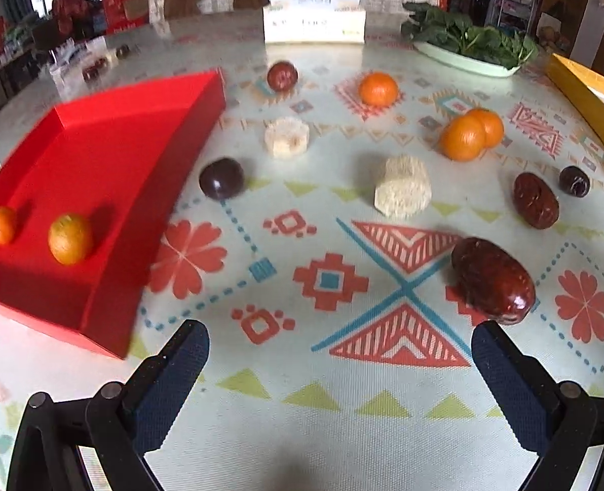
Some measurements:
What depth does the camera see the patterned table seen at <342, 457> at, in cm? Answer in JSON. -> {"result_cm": 10.8}
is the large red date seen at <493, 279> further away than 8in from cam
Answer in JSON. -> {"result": false}
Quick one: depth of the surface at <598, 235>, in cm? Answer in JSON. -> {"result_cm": 15.9}
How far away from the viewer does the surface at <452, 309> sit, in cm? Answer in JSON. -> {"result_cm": 14.3}
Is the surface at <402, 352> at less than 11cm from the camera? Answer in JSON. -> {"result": false}
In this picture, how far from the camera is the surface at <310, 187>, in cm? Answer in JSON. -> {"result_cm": 19.8}
